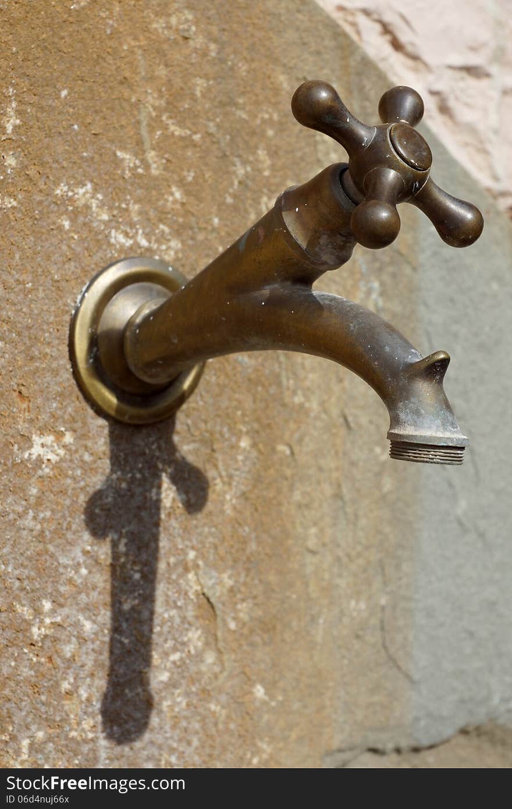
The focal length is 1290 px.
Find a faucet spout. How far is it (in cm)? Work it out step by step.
Location: (298, 319)
Edges: (201, 273), (466, 439)
Size in the image = sqrt((466 - 201)^2 + (439 - 273)^2) = 313 px
True size: about 10.6 cm
Distance from the camera = focal length * true size / size in the image = 1290 * 10.6 / 313 = 43.7 cm
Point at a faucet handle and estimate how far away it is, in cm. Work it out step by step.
Location: (387, 165)
Edges: (312, 81), (458, 246)
Size in the image = sqrt((458 - 312)^2 + (246 - 81)^2) = 220 px
True size: about 6.9 cm
Distance from the camera = focal length * true size / size in the image = 1290 * 6.9 / 220 = 40.5 cm
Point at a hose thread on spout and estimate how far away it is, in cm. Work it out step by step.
Location: (426, 453)
Edges: (389, 449), (464, 456)
Size in the image = sqrt((464 - 389)^2 + (456 - 449)^2) = 75 px
True size: about 2.3 cm
Distance from the camera = focal length * true size / size in the image = 1290 * 2.3 / 75 = 39.6 cm
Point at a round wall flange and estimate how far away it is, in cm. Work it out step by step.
Location: (108, 342)
Edges: (118, 261), (128, 423)
Size in the image = sqrt((128 - 118)^2 + (423 - 261)^2) = 162 px
True size: about 6.5 cm
Distance from the camera = focal length * true size / size in the image = 1290 * 6.5 / 162 = 51.8 cm
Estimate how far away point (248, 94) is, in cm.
57.1
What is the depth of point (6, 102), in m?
0.481
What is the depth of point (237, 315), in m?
0.459
